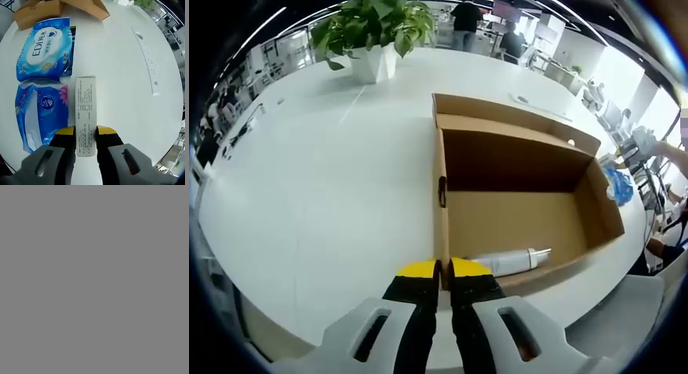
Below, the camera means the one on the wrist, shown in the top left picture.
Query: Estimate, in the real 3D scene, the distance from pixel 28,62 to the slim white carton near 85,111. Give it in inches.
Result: 5.6 inches
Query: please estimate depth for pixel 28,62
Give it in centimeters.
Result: 11.2 centimeters
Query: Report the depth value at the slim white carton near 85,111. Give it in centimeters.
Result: 10.1 centimeters
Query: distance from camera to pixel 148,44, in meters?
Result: 0.259 meters
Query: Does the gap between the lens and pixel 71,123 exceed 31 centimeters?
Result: nope
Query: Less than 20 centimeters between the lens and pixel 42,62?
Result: yep
